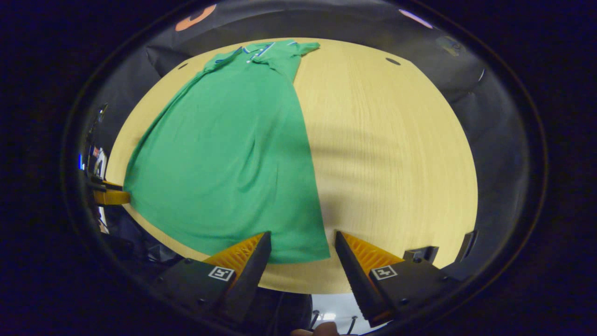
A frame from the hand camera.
Camera-to-table seen at x=391, y=158 range? Round it. Answer in a sentence.
The photo places the table seen at x=391, y=158 at a depth of 6 in.
Which is farther away in this picture, point x=260, y=116 or point x=401, y=250? Answer in a sentence.
Between point x=260, y=116 and point x=401, y=250, the greater distance from the camera belongs to point x=260, y=116.
distance point x=399, y=194 and point x=260, y=116
Round it. Tell me briefly.
From point x=399, y=194 to point x=260, y=116 it is 8 in.
Please tell me the depth of the shirt seen at x=224, y=150 as seen from the camera. Round it. Answer in a sentence.
The range from the camera to the shirt seen at x=224, y=150 is 7 in.
Tell me how far it is between the shirt seen at x=224, y=150 and the table seen at x=391, y=158. Round it. Answer in a sentence.
The Euclidean distance from the shirt seen at x=224, y=150 to the table seen at x=391, y=158 measures 8 in.
